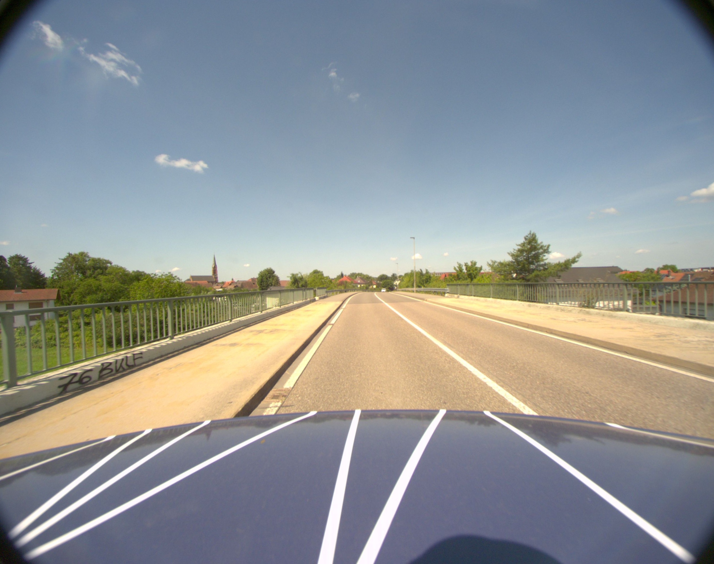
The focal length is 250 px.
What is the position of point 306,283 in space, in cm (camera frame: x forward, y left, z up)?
(4163, 864, 20)

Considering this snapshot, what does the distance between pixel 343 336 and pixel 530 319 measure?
671cm

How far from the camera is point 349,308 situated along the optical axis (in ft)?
55.6

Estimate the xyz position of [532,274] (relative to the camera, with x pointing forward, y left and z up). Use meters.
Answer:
(17.39, -12.07, 0.69)

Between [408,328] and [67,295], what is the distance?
10718 centimetres

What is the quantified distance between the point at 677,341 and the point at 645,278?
296 ft

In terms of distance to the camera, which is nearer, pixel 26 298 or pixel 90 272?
pixel 26 298

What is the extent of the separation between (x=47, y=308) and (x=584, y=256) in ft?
313

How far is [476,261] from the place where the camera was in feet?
111

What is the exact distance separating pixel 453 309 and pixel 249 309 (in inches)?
406

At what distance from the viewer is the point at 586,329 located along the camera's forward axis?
6.93 m

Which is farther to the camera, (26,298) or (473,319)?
(26,298)

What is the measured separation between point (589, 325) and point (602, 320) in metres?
0.75

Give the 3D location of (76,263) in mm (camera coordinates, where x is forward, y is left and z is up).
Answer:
(74625, 83934, 6179)

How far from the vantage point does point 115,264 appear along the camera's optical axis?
7766 cm

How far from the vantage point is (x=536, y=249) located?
16435 millimetres

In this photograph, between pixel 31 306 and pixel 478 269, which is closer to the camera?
pixel 478 269

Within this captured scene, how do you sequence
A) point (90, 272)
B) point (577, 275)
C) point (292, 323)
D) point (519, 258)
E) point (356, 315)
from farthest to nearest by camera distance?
1. point (90, 272)
2. point (577, 275)
3. point (519, 258)
4. point (356, 315)
5. point (292, 323)

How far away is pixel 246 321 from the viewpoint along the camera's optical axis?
29.2 feet

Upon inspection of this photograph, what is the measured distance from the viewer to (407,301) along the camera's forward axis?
21186 millimetres

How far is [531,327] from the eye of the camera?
24.6ft

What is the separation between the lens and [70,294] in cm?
7251

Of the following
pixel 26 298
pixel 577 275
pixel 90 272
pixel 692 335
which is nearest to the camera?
pixel 692 335
